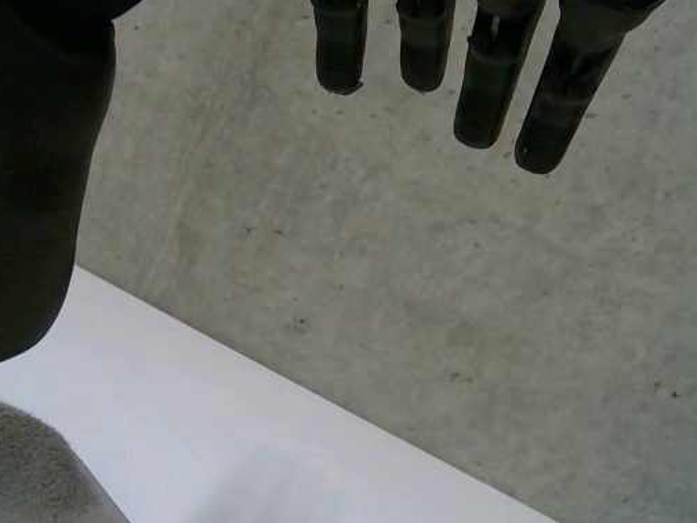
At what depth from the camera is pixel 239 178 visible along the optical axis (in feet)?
2.233

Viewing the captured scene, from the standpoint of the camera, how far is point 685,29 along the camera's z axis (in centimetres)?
59.6

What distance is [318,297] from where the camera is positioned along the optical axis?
68.7 centimetres

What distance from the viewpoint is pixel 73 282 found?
67.7cm

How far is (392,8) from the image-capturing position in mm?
631

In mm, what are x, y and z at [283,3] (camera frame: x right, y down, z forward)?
(-77, -304, 646)

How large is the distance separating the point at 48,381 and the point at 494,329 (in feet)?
1.605

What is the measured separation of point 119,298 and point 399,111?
42.6cm

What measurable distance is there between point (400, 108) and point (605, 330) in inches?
13.89

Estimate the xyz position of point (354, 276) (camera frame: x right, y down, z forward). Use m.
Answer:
(0.006, 0.019, 0.678)

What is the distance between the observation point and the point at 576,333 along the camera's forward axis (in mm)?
653

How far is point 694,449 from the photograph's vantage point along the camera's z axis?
0.654m

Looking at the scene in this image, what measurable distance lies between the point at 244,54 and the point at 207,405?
1.362 feet

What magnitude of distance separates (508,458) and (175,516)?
0.431 m

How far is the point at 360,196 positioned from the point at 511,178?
175 millimetres

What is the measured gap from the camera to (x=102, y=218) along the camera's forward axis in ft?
2.335

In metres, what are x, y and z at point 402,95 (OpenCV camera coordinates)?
(0.062, -0.192, 0.642)

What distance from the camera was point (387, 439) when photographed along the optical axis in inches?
26.56
